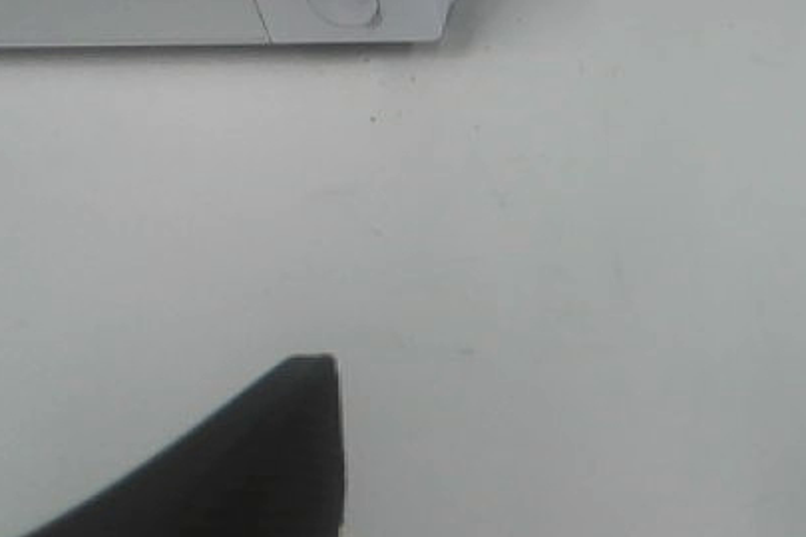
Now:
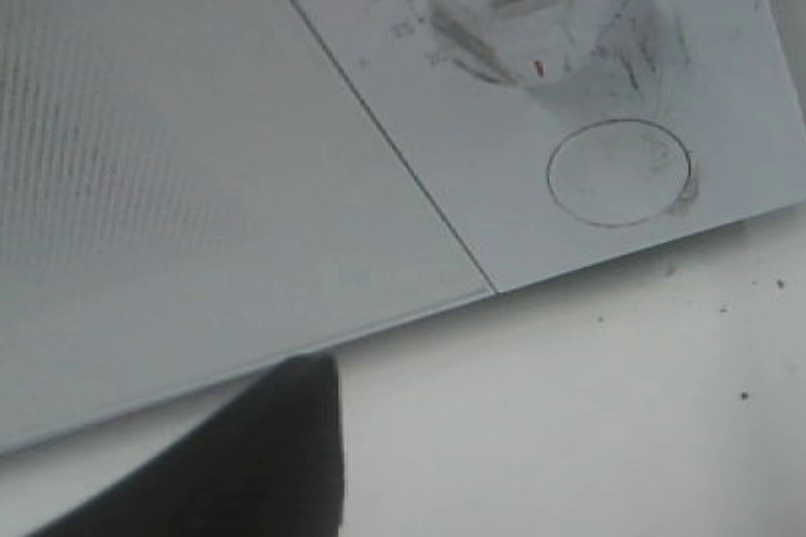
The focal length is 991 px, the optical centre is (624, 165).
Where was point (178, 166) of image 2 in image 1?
out of view
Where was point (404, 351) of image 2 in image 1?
[215, 62]
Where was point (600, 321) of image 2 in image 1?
[320, 72]
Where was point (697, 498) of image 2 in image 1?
[334, 149]
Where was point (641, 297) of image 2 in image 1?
[345, 66]
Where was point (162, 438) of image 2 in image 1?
[69, 72]
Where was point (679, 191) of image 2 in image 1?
[372, 17]
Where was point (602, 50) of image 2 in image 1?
out of view
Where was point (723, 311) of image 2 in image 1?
[381, 81]
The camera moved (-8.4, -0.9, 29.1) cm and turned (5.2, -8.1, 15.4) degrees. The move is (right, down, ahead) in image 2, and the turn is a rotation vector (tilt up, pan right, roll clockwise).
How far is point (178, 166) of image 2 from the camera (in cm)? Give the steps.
In image 1: out of view, so can't triangulate
Depth by eye ≈ 24.5 cm
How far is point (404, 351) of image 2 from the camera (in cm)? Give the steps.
In image 1: (215, 62)
Lens distortion: small
Without the rotation = (215, 62) rotated by (-5.2, 8.1, -15.4) degrees = (370, 243)
Parallax in y = 243 - 351 = -108 px
Pixels from centre = 243 - 165 = 78 px
Depth = (focal length * move down - pixels from centre * move ahead) / parallax = (991 * (-0.9) - 78 * 29.1) / (-108) = (-891.9 - 2269.8) / (-108) = -3161.7 / (-108) = 29.3 cm
